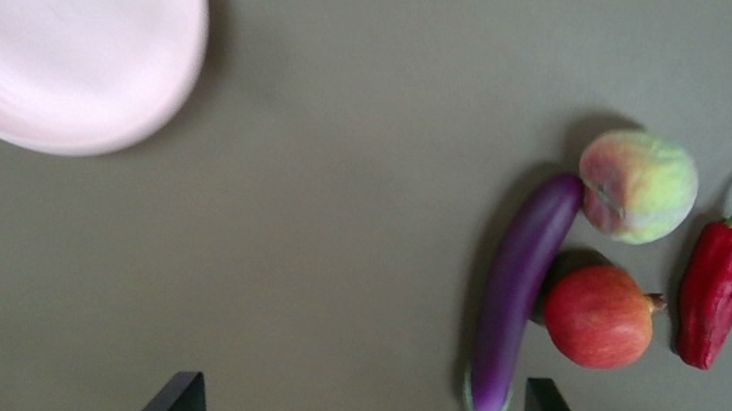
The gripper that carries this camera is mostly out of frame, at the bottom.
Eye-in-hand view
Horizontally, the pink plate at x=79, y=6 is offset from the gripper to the left.
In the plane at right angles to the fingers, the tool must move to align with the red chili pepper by 0.250 m to the right and 0.006 m up.
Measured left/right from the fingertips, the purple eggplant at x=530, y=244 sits 0.103 m to the right.
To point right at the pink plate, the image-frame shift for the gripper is up.
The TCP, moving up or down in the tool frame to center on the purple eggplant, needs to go 0.013 m up.
